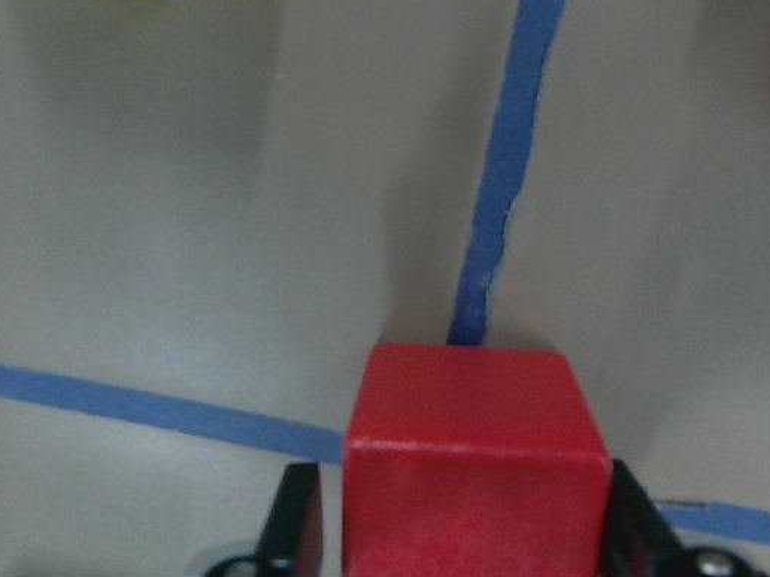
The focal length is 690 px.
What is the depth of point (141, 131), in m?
0.17
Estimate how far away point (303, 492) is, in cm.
13.6
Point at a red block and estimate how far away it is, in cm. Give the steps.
Pixel: (479, 462)
Edges: (345, 474), (609, 474)
Apparent span = 609 - 345 = 264 px
Real span: about 4.8 cm
Depth = focal length * real span / apparent span = 690 * 4.8 / 264 = 12.5 cm
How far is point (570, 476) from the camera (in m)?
0.12
